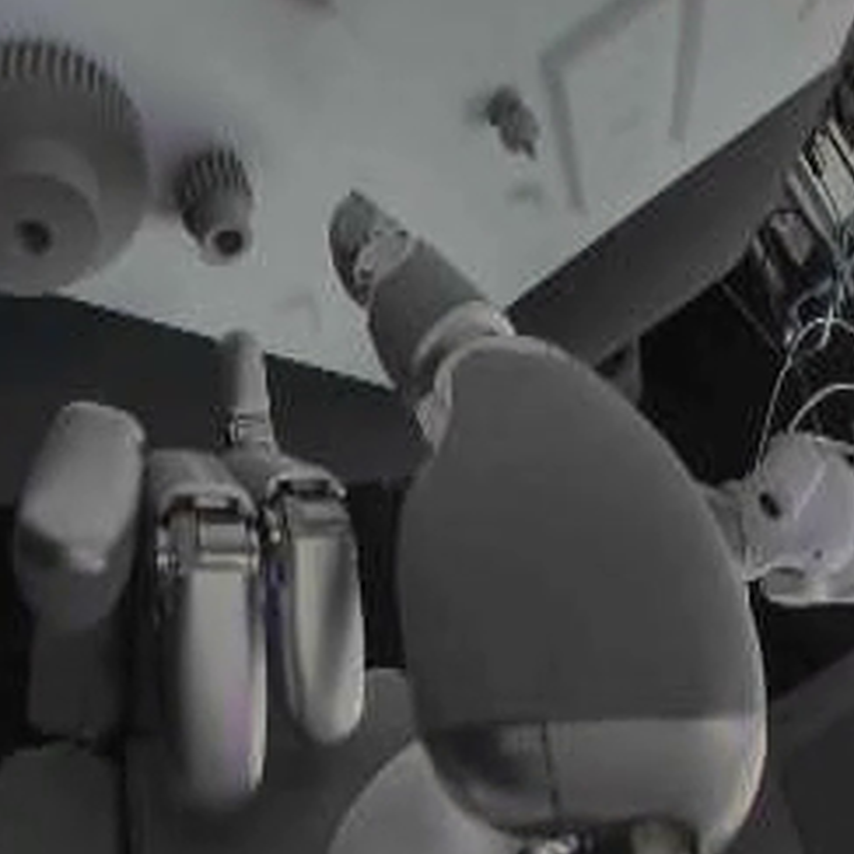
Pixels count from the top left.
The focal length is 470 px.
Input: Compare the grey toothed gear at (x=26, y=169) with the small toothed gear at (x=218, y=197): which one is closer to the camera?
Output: The grey toothed gear.
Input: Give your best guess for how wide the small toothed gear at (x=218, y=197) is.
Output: About 2.0 centimetres.
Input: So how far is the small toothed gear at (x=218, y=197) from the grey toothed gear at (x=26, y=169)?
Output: About 5.1 centimetres.
